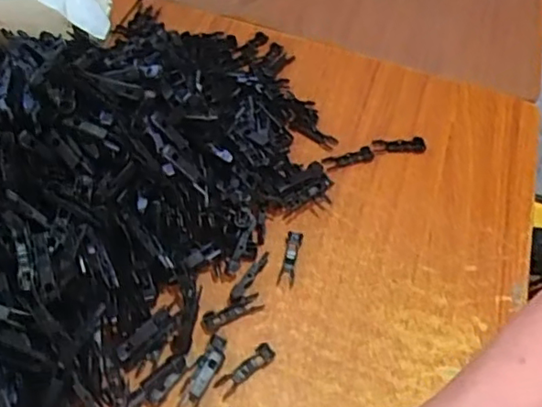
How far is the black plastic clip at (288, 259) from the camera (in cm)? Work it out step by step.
Edge pixels: (301, 232), (290, 287)
Actual size ≈ 5.1 cm
Apparent size = √((301 − 290)² + (287 − 232)²) = 56 px
Focal length ≈ 590 px
Distance = focal length × actual size / apparent size = 590 × 5.1 / 56 = 53.7 cm
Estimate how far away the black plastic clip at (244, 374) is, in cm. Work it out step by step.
Edge pixels: (215, 388), (267, 343)
Actual size ≈ 5.6 cm
Apparent size = √((267 − 215)² + (388 − 343)²) = 69 px
Distance = focal length × actual size / apparent size = 590 × 5.6 / 69 = 47.9 cm
